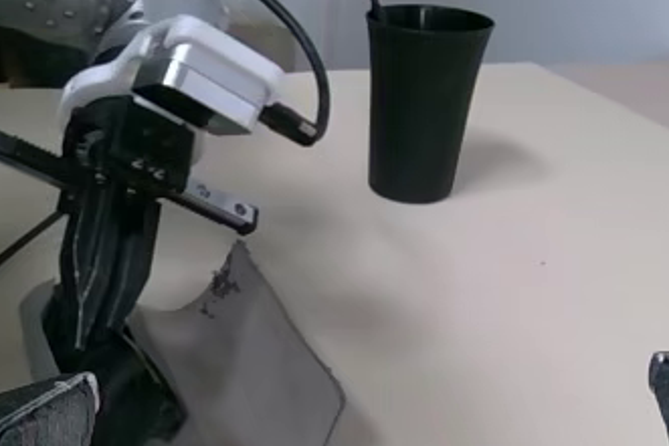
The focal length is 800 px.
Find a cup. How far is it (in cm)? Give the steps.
Position in the image: (401, 174)
Edge pixels: (370, 103), (469, 103)
Span in the image = 469 - 370 = 99 px
Physical span ≈ 6.2 cm
Depth = focal length · physical span / span in the image = 800 · 6.2 / 99 = 50.1 cm
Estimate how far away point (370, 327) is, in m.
0.404
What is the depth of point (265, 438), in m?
0.331
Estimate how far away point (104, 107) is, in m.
0.314
